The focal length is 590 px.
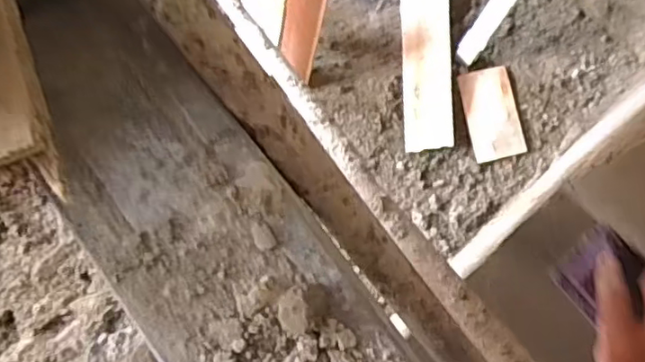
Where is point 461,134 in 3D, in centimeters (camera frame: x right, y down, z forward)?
(27.9, -9.4, 115.4)

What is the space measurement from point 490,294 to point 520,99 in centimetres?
76.7

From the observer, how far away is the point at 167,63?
0.814ft

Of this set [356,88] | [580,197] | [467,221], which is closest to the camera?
[580,197]

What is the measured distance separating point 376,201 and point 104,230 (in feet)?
0.760

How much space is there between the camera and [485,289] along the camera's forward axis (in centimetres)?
45.7

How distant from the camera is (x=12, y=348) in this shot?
1284 millimetres

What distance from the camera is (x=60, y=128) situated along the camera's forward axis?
249 mm

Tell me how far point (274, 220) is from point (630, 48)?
1.036m

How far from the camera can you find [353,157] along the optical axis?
19.09 inches

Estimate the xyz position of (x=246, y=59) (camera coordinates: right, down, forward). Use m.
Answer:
(-0.027, -0.046, 0.233)

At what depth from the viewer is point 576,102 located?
3.571 ft

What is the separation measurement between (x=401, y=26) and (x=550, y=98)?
1.114 ft

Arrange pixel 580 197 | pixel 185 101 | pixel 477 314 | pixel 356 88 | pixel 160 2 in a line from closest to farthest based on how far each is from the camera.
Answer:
1. pixel 160 2
2. pixel 185 101
3. pixel 477 314
4. pixel 580 197
5. pixel 356 88

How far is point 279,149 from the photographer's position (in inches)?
9.64

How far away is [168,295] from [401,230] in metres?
0.216

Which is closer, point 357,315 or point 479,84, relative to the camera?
point 357,315

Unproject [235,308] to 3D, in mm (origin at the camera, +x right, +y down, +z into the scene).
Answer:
(-30, 47, 228)

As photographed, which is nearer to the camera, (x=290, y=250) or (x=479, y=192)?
(x=290, y=250)

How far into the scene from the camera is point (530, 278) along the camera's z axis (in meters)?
0.455

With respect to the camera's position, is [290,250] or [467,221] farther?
[467,221]

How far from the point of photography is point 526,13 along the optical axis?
1.151 m

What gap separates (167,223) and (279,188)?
0.143 feet
